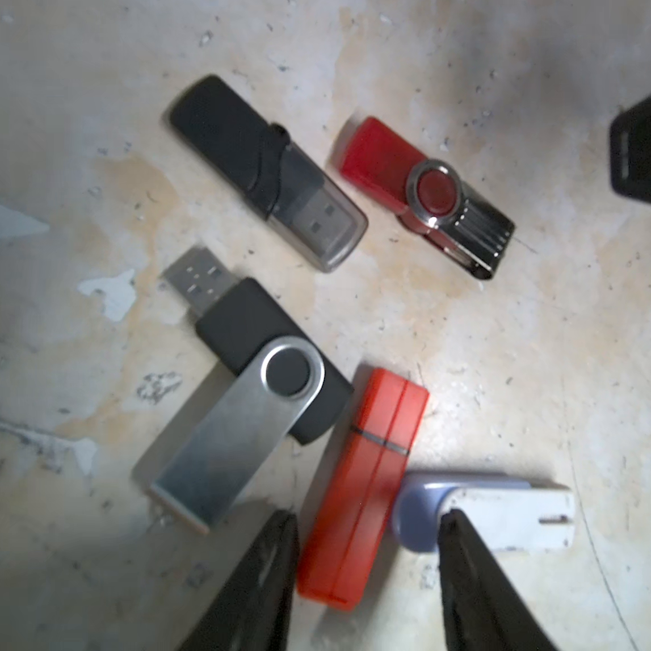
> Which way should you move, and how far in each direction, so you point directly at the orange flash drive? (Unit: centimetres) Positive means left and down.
(0.3, -1.1)
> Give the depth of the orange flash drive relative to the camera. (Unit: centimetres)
9.1
